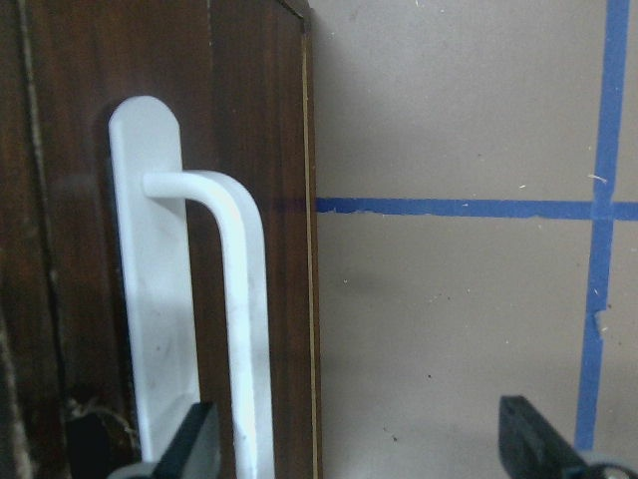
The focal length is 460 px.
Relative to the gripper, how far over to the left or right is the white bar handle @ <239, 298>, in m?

My estimate is 0.035 m left.

